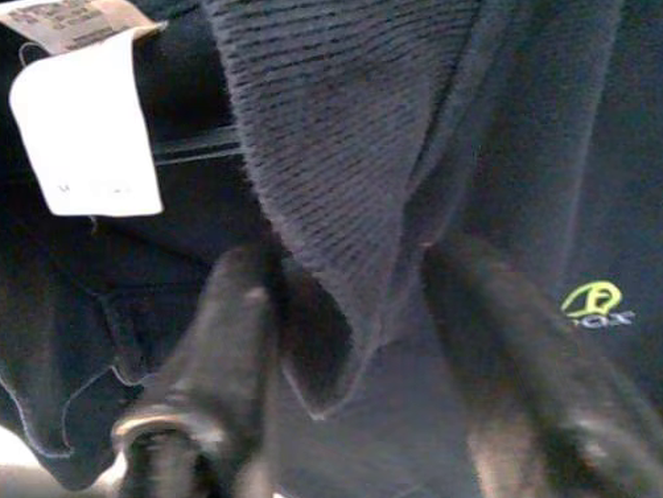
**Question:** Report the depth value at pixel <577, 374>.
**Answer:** 6.2 centimeters

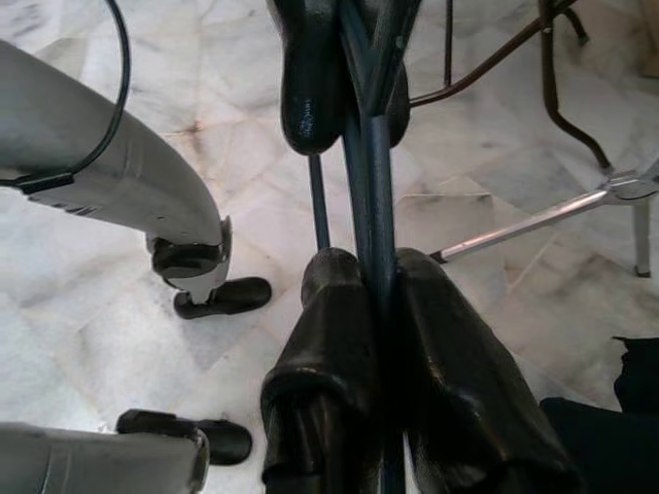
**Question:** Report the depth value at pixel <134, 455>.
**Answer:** 34.7 centimeters

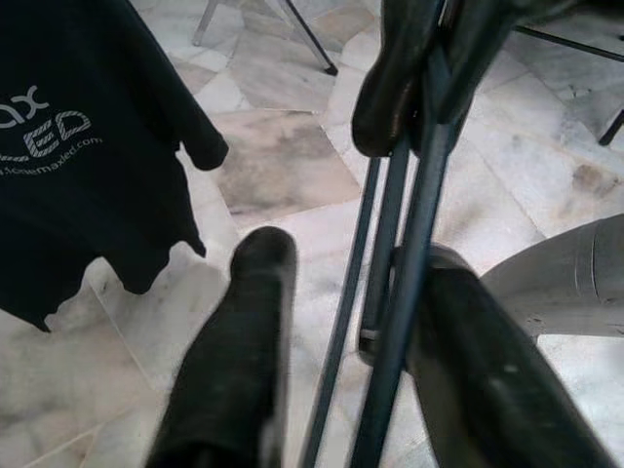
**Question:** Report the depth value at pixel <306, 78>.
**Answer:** 110.8 centimeters

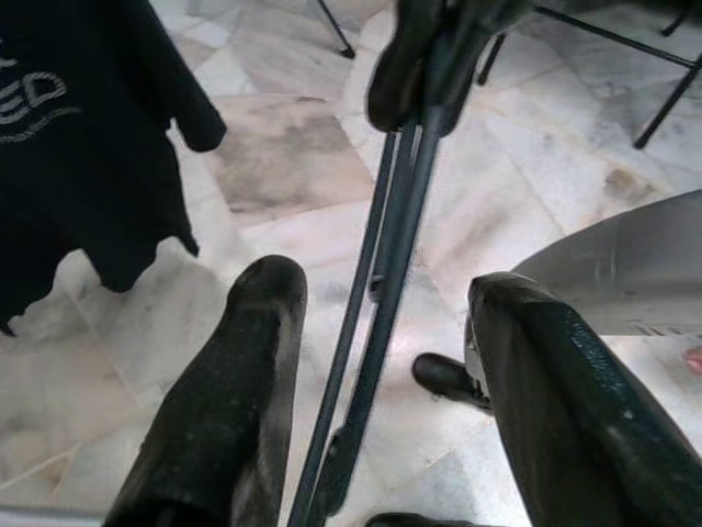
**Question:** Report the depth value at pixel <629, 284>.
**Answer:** 30.3 centimeters

